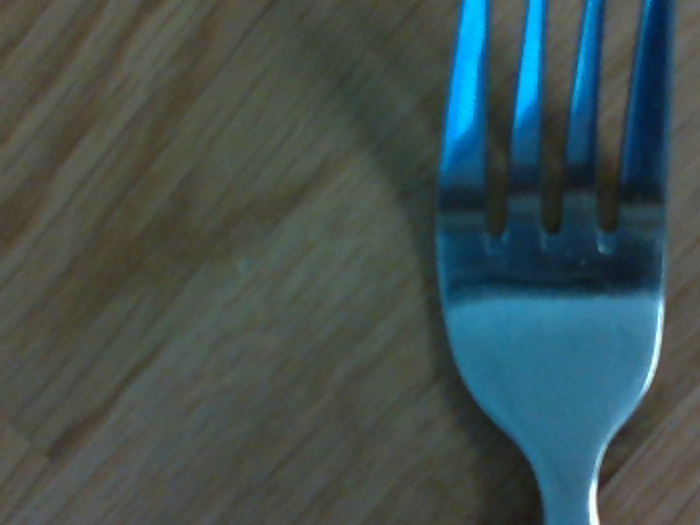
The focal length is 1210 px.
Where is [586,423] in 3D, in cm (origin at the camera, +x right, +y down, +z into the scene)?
(2.7, 1.9, 14.0)

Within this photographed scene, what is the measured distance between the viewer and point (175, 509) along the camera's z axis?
14.3 cm

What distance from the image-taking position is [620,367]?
0.14 meters

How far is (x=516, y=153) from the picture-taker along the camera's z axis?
14.3 cm

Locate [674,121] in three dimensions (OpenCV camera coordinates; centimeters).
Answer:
(3.9, -1.7, 14.7)

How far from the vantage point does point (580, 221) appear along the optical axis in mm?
143

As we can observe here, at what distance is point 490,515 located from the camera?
14.5 cm

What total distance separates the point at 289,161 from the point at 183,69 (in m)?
0.02

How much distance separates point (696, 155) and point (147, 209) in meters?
0.07

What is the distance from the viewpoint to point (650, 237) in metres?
0.14

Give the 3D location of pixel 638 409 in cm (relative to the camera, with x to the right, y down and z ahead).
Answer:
(3.4, 1.8, 14.6)

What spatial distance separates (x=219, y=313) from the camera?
14.5cm

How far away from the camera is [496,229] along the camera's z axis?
0.14 meters

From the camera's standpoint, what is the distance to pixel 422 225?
14.6 cm

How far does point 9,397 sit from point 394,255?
0.159ft

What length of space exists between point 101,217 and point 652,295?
6.5 centimetres

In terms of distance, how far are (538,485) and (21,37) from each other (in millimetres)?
81

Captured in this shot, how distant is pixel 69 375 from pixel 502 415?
5.1cm
